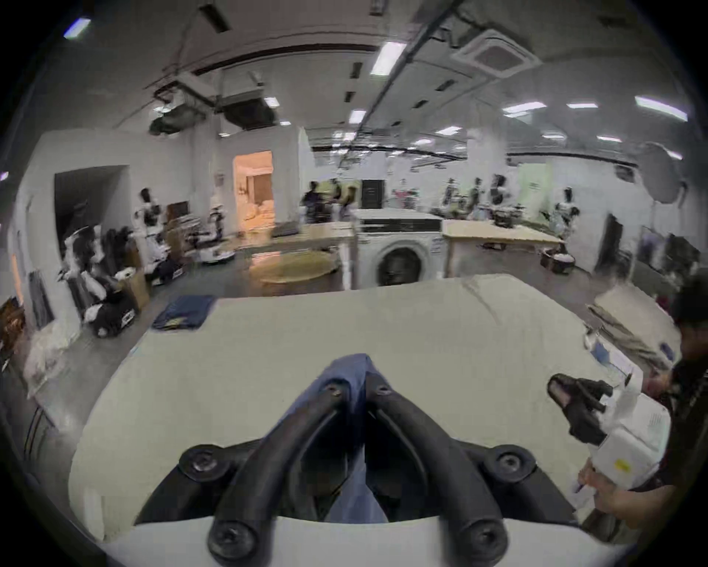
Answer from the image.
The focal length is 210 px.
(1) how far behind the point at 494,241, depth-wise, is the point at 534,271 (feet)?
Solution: 4.4
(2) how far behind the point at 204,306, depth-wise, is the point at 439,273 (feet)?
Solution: 2.4
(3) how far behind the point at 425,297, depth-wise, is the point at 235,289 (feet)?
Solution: 4.5
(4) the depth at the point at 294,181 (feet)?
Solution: 17.4
